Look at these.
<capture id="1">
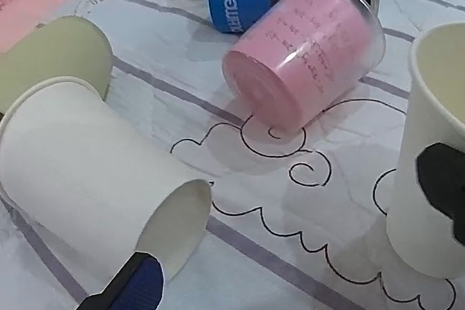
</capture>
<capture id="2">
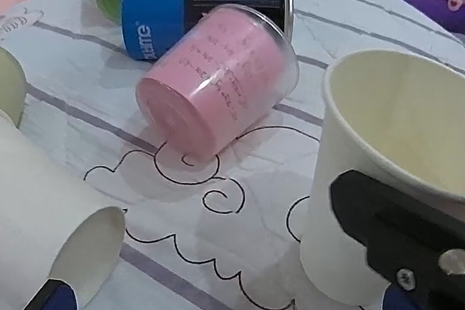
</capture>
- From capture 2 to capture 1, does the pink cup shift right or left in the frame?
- right
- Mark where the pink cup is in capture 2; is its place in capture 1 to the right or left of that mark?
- right
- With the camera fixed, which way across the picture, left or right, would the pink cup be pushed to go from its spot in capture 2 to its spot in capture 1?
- right
